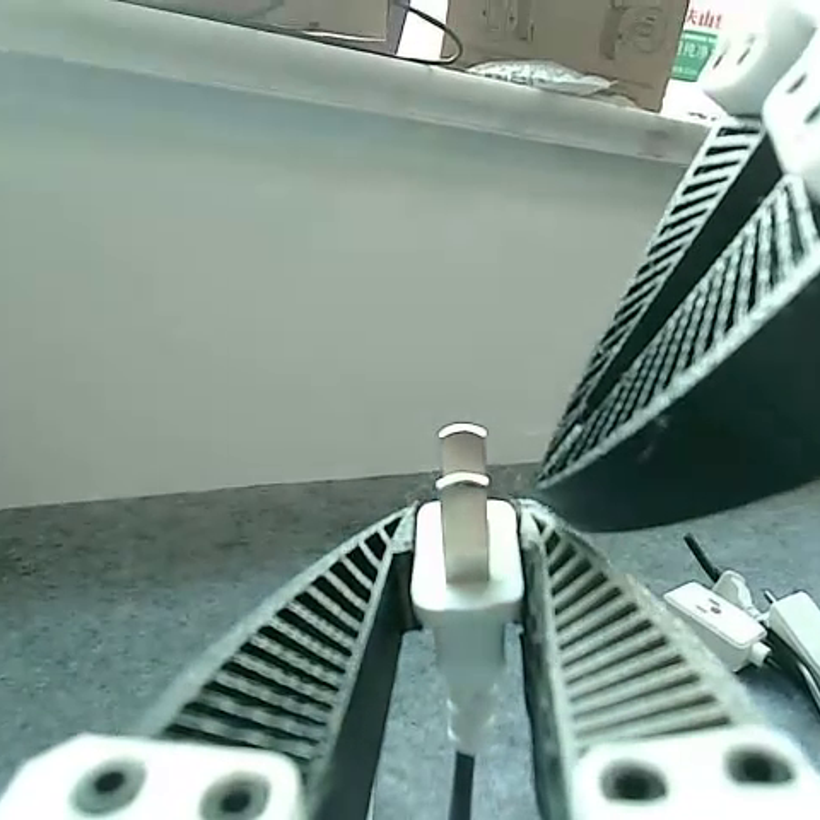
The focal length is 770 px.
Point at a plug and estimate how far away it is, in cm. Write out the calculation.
Pixel: (465, 573)
Endpoints: (410, 589), (523, 589)
Apparent size = 523 - 410 = 113 px
True size ≈ 1.6 cm
Distance = focal length · true size / apparent size = 770 · 1.6 / 113 = 10.9 cm
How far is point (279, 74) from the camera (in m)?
0.394
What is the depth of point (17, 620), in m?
0.345
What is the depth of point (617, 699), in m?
0.086
